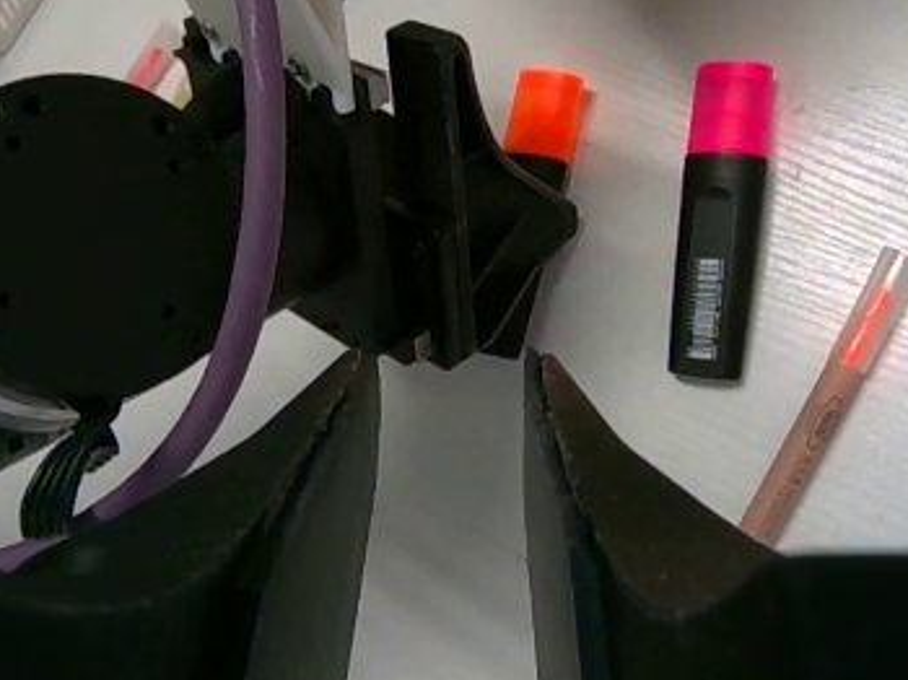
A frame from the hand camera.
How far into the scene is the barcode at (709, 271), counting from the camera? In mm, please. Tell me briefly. Looking through the camera, the barcode at (709, 271) is about 328 mm away.
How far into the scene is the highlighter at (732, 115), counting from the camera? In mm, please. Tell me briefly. Looking through the camera, the highlighter at (732, 115) is about 332 mm away.
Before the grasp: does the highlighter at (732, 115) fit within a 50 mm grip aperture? Yes
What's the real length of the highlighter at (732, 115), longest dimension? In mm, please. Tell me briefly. Judging from the image, the highlighter at (732, 115) is about 105 mm long.
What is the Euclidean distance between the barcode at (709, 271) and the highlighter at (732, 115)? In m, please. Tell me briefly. Taking depth into account, the barcode at (709, 271) and the highlighter at (732, 115) are 0.05 m apart.
